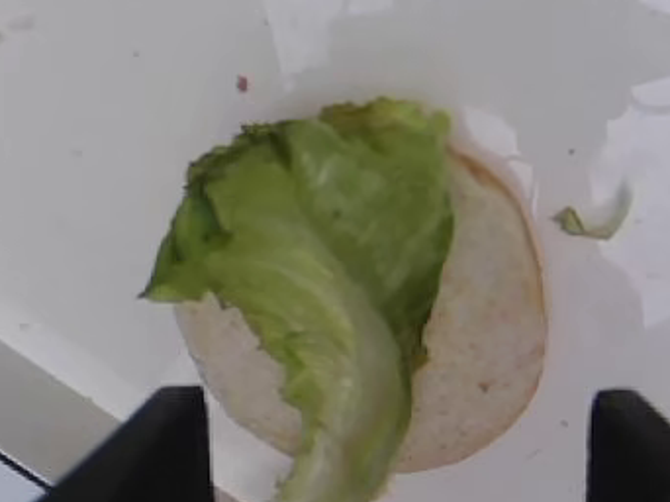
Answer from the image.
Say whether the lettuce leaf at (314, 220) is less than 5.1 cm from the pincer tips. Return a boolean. false
